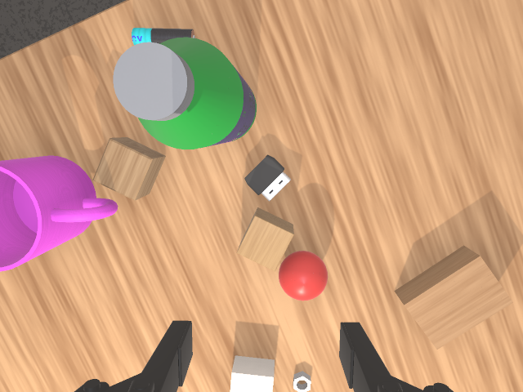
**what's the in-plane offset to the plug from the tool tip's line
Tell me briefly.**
0.001 m right and 0.046 m up should do it.

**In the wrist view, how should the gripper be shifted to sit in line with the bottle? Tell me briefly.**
Go 0.038 m left and 0.102 m up.

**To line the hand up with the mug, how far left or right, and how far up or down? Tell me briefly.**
0.162 m left and 0.037 m up.

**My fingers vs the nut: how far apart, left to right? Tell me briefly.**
Around 0.035 m right.

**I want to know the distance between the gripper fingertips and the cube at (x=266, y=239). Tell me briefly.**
That's about 0.160 m.

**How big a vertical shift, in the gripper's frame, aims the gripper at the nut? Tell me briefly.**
Go 0.157 m down.

